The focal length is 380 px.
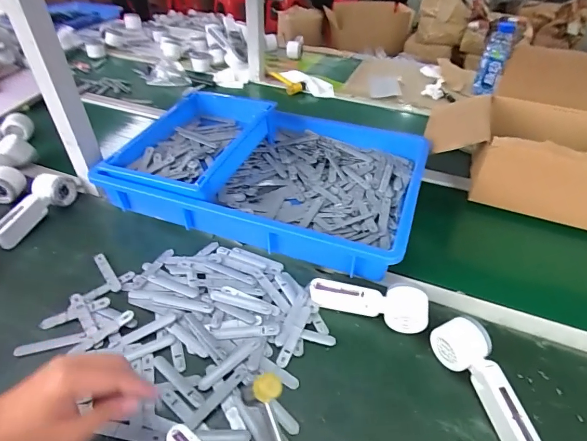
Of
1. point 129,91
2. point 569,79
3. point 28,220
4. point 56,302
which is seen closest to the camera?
point 56,302

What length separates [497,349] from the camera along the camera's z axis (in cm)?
53.2

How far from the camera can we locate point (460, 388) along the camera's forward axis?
0.495 m

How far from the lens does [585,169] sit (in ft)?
2.147

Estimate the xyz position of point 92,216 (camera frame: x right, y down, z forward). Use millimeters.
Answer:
(-398, -8, 746)

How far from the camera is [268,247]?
2.099ft

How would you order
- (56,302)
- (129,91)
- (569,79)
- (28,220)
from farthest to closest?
(129,91), (569,79), (28,220), (56,302)

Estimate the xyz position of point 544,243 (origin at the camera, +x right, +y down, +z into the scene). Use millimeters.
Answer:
(502, 46, 754)

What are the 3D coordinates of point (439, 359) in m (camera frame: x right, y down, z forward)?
(0.198, 0.188, 0.511)

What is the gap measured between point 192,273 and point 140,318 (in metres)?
0.103

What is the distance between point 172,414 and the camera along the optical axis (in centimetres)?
46.0

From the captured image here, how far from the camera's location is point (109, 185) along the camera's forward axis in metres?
0.672

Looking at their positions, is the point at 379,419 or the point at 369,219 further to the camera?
the point at 369,219

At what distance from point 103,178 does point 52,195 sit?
13.2cm

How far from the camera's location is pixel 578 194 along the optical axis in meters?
0.682

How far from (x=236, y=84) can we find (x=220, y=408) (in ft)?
3.536

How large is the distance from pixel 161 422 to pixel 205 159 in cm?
47.5

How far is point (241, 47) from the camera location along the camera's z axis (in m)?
1.382

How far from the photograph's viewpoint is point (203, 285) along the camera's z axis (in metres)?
0.601

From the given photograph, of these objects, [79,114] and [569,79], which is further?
[569,79]

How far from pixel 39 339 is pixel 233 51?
3.799ft

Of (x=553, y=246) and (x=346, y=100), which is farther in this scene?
(x=346, y=100)

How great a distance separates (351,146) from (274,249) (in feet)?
1.124
